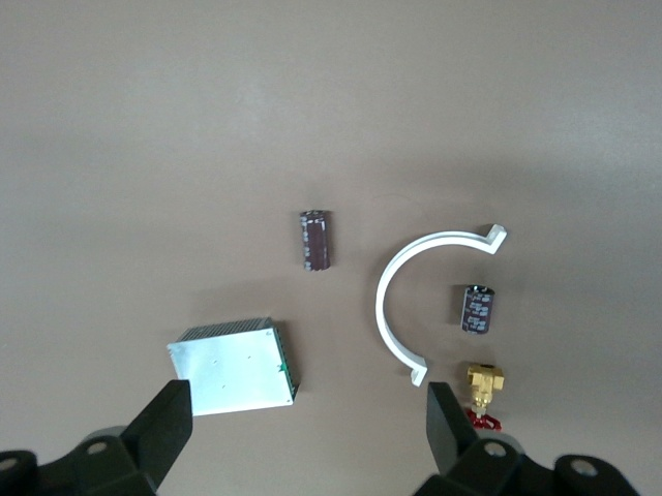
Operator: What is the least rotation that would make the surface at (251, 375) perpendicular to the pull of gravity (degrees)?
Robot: 0
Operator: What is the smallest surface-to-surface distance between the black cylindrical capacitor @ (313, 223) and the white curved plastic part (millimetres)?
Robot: 56
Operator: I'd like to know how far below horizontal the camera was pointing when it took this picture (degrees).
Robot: 74
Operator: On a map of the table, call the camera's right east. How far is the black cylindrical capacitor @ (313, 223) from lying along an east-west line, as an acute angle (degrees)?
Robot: 86
